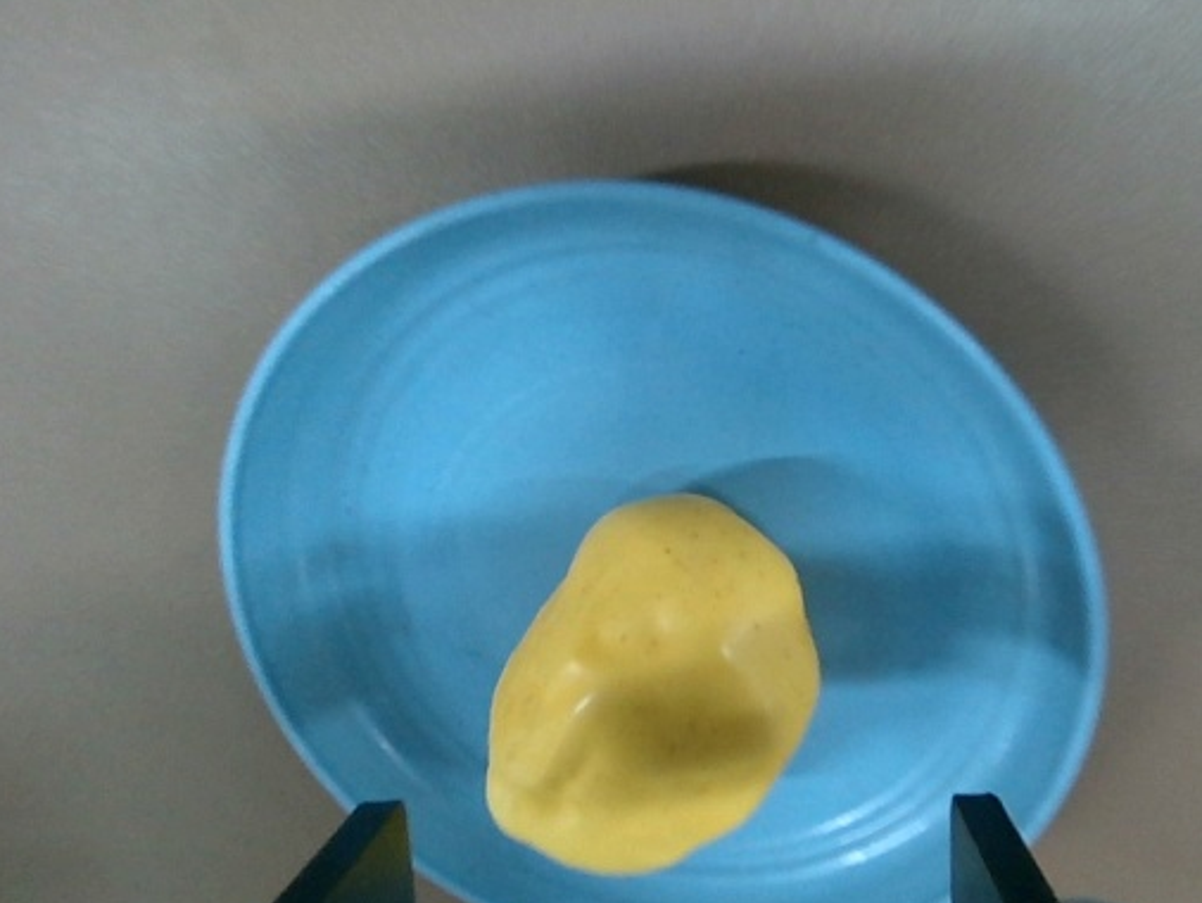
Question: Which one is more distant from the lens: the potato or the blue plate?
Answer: The blue plate

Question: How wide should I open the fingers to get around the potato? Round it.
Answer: ~6 cm

